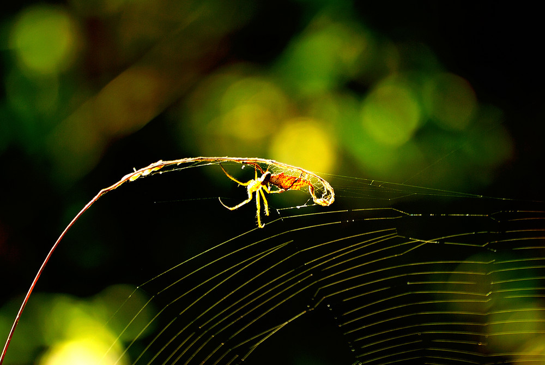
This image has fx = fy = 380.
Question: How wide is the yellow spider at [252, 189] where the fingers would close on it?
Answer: 0.013 meters

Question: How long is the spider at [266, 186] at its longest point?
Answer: 0.022 meters

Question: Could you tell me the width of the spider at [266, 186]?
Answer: 0.015 meters

